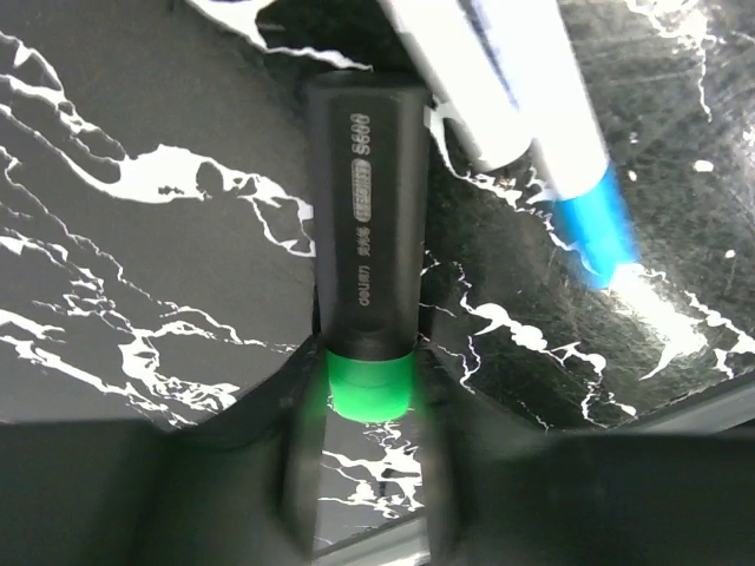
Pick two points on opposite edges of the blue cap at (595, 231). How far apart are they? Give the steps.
Real span ~ 1.4 cm
Endpoints: (574, 241), (628, 217)
Span in the image = sqrt((628 - 574)**2 + (241 - 217)**2) = 59 px
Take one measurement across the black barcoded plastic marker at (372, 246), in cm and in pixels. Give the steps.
Real span ~ 2.6 cm
Endpoints: (316, 246), (422, 246)
Span in the image = 422 - 316 = 106 px
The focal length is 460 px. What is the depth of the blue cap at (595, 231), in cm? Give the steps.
Distance from the camera = focal length * real span / span in the image = 460 * 1.4 / 59 = 10.9 cm
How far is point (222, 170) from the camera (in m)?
0.112
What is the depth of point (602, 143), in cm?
10.2
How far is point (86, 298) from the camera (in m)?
0.145
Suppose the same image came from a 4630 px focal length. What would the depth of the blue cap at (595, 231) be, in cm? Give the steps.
Distance from the camera = focal length * real span / span in the image = 4630 * 1.4 / 59 = 109.9 cm
